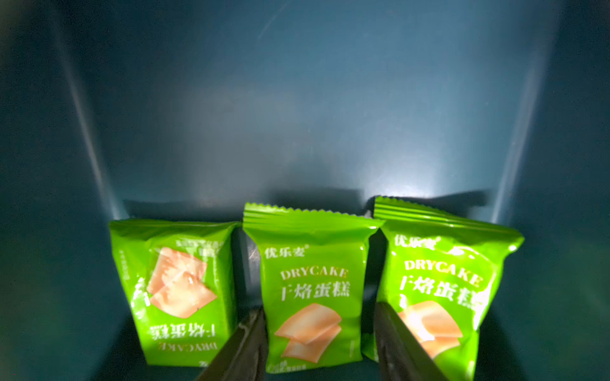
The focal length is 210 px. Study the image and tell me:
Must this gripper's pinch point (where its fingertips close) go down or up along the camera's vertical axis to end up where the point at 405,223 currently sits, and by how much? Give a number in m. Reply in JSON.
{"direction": "up", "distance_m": 0.037}

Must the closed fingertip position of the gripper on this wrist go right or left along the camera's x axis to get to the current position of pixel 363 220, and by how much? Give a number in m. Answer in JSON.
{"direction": "right", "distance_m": 0.022}

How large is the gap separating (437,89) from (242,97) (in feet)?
0.26

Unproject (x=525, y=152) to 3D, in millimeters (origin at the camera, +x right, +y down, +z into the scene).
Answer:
(93, -16, 94)

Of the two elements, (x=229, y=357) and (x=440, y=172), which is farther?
(x=440, y=172)

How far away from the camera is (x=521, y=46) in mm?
84

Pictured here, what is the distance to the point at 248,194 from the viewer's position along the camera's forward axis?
0.335 feet

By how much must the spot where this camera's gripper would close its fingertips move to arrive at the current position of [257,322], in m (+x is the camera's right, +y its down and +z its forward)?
(-0.022, -0.001, -0.010)

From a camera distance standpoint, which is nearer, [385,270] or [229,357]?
[229,357]

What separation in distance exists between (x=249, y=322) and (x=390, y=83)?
0.10m

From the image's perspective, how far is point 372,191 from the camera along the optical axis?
0.10 m

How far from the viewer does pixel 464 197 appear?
10.3cm

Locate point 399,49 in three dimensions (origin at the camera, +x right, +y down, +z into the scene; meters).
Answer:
(0.034, -0.052, 0.085)

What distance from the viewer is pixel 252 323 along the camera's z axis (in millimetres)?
82

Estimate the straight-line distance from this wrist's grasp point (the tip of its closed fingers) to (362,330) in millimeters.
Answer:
32

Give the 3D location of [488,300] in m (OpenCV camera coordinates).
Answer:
(0.071, 0.042, 0.086)

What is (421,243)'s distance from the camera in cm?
9.0

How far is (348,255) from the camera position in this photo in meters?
0.09

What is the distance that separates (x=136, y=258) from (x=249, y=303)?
56mm

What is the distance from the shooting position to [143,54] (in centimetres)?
8.4

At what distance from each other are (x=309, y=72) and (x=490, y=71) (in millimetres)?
73

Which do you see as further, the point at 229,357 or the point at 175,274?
the point at 175,274

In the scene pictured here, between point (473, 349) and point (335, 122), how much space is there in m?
0.11

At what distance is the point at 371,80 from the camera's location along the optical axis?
8.8 centimetres

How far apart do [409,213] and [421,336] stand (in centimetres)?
5.2
